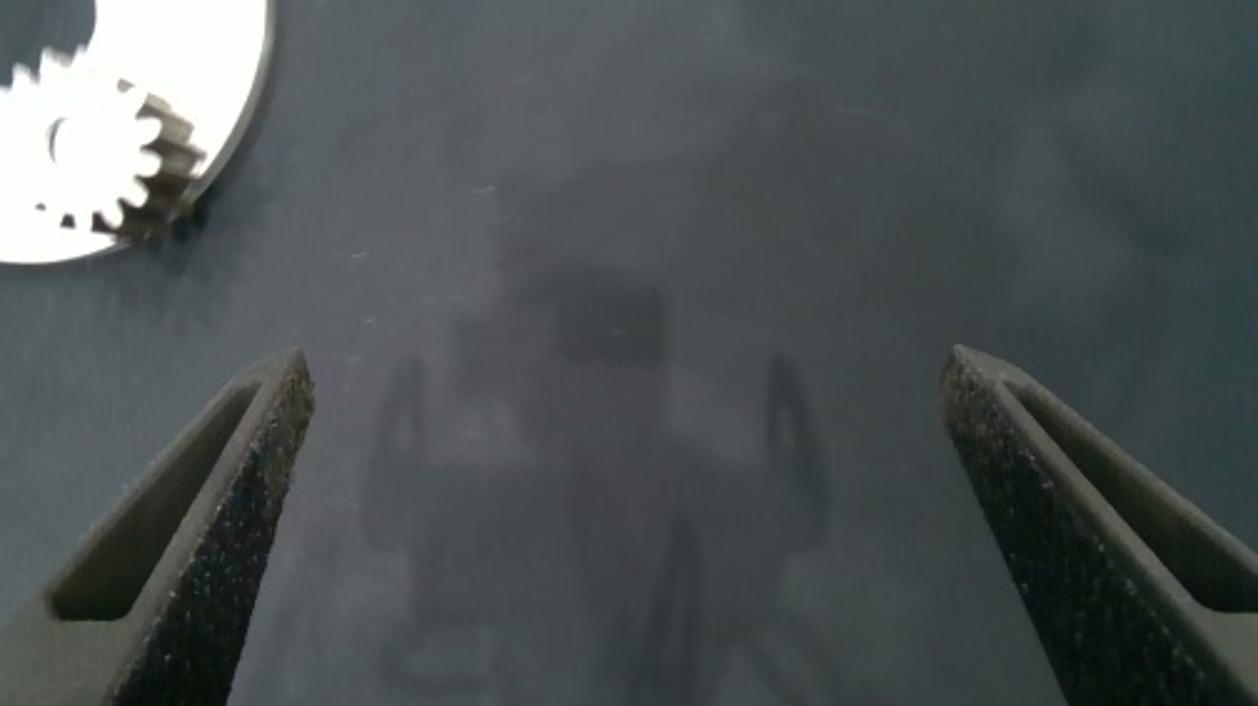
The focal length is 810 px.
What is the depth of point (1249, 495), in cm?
23.1
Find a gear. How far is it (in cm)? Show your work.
Pixel: (121, 158)
Opposite edges: (53, 221), (134, 86)
Apparent size = √((134 - 53)² + (221 - 86)²) = 157 px
True size ≈ 4.0 cm
Distance = focal length × true size / apparent size = 810 × 4.0 / 157 = 20.6 cm
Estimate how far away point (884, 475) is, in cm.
23.4
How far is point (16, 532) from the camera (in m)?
0.246
